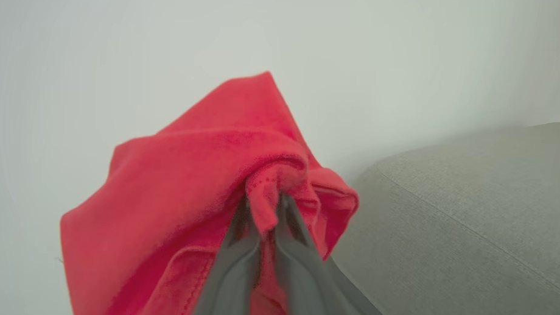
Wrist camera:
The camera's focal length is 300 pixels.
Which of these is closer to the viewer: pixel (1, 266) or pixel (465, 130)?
Pixel (1, 266)
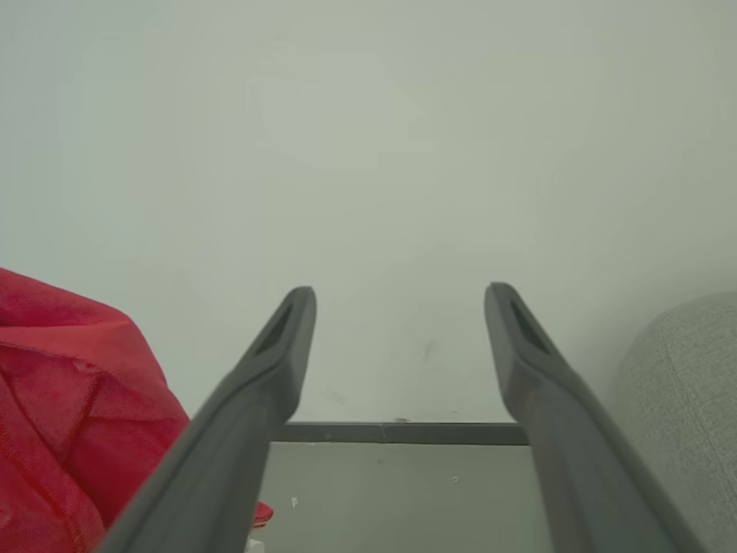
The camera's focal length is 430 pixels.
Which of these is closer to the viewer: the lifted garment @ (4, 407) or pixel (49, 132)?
The lifted garment @ (4, 407)
